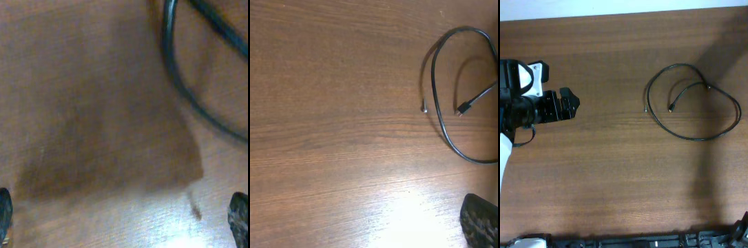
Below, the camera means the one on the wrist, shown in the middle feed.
Question: What distance is the spot at pixel (458, 129) from the camera at (millimeters)? A rough figure will do. Tell me briefly.
Answer: Looks like 420 millimeters.

Question: What distance is the spot at pixel (266, 183) from the camera at (millimeters)? A rough figure will do. Tell me briefly.
Answer: Looks like 269 millimeters.

Question: What distance is the spot at pixel (448, 224) from the camera at (millimeters)? A rough figure will do. Tell me briefly.
Answer: Looks like 401 millimeters.

Question: What distance is the spot at pixel (382, 93) from the camera at (millimeters)? A rough figure will do. Tell me briefly.
Answer: Looks like 350 millimeters.

Question: What distance is the spot at pixel (308, 54) from the camera at (millimeters)? A rough figure will do. Tell me briefly.
Answer: Looks like 299 millimeters.

Question: What distance is the spot at pixel (404, 153) from the camera at (millimeters)? A rough figure will do. Tell me briefly.
Answer: Looks like 365 millimeters.

Question: How far does the spot at pixel (281, 12) lie from the point of view of this shot (millimeters)? A rough figure will do. Answer in a sentence.
Answer: I'd estimate 285 millimeters.

Question: Judging from the image, how far is the spot at pixel (308, 54) from the spot at pixel (382, 93) (millimeters)? A rough figure will do. Tell me briefly.
Answer: Roughly 124 millimeters.

